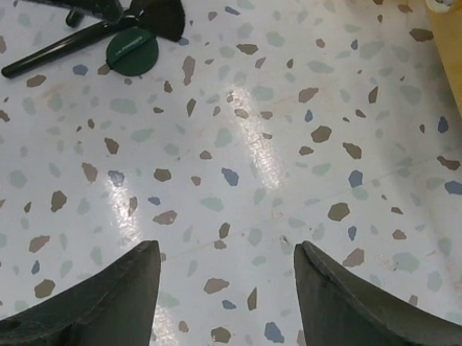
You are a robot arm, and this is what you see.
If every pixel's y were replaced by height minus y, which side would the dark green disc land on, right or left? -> left
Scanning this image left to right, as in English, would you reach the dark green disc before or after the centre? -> before
